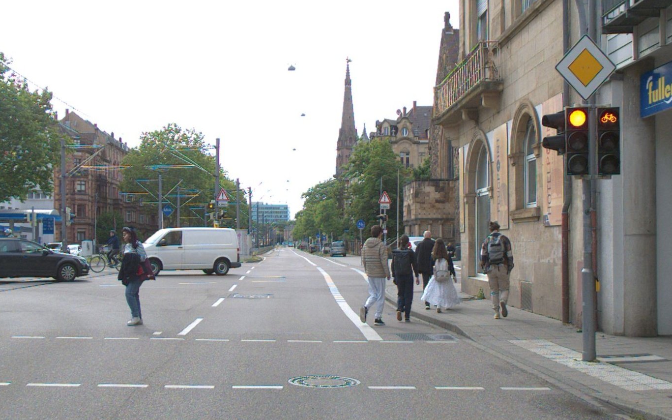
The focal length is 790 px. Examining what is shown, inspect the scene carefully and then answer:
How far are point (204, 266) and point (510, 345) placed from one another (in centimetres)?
2316

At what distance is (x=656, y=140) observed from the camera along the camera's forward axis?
40.8 ft

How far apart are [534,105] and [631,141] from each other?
11.4ft

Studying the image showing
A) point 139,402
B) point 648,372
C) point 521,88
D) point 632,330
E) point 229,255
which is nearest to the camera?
point 139,402

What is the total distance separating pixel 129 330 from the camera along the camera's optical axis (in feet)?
42.7

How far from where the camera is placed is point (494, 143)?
18547 millimetres

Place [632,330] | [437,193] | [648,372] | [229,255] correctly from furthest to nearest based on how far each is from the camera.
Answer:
[437,193] > [229,255] > [632,330] > [648,372]

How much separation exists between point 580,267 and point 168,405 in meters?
8.37

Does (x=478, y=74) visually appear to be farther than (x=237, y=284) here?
No

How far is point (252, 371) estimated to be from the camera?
29.5 feet

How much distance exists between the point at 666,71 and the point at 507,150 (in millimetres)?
6038

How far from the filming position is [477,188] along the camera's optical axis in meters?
21.3

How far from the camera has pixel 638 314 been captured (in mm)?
12300

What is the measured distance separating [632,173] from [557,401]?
19.1 ft

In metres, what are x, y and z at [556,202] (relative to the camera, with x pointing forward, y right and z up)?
(14.45, 3.96, 0.12)

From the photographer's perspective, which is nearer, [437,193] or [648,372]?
[648,372]

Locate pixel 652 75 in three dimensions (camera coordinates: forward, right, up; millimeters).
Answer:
(12030, 4688, 1890)

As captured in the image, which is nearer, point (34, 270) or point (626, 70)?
point (626, 70)

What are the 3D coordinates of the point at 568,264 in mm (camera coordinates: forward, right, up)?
(13715, 3967, -890)

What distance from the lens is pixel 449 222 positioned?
73.1 meters

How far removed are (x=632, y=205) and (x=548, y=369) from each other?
3.88 m

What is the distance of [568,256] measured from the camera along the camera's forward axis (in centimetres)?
1374

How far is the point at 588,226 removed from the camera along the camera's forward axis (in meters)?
13.1
